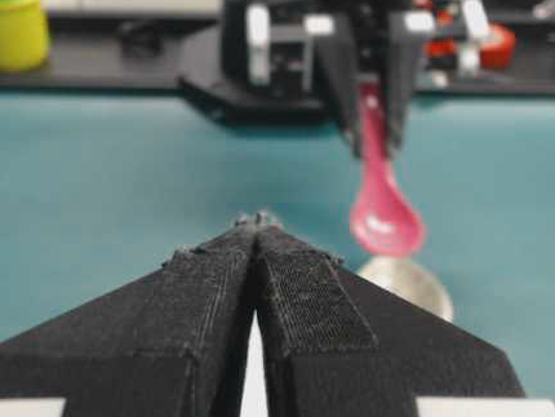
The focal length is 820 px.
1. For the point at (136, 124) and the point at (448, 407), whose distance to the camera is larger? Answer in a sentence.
Between the point at (136, 124) and the point at (448, 407), the more distant from the lens is the point at (136, 124).
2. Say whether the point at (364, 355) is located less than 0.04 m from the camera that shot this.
nope
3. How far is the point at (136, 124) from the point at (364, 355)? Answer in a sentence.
The 3D distance between the point at (136, 124) and the point at (364, 355) comes to 0.613 m.
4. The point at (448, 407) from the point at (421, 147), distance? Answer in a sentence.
The point at (448, 407) and the point at (421, 147) sit about 0.607 m from each other.
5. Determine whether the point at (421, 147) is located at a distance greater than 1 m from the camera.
nope
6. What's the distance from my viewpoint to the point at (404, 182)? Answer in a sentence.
The point at (404, 182) lies at roughly 0.619 m from the camera.
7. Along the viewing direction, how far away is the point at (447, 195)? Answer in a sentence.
The distance from the camera to the point at (447, 195) is 0.606 m.
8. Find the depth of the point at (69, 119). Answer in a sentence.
The z-distance from the camera to the point at (69, 119) is 0.662 m.
